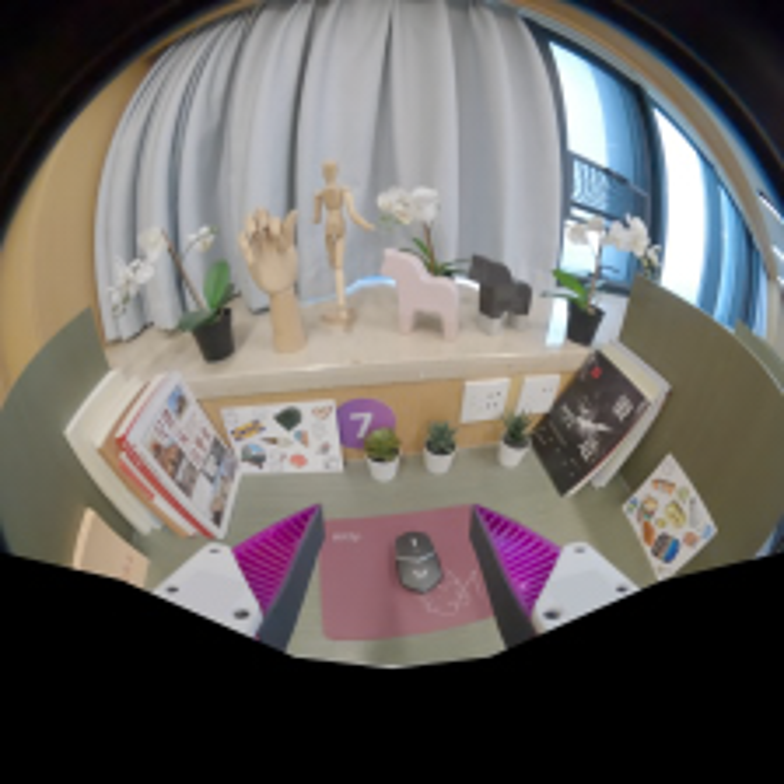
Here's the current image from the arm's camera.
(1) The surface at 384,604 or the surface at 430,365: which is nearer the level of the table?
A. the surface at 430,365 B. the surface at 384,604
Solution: B
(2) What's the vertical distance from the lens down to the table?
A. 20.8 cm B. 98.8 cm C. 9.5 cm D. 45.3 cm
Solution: D
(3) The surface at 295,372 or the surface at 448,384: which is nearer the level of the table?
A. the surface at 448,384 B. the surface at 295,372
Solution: A
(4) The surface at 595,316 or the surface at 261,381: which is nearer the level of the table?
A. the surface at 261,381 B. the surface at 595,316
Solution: A
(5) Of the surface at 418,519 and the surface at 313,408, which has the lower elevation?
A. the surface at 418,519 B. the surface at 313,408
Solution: A
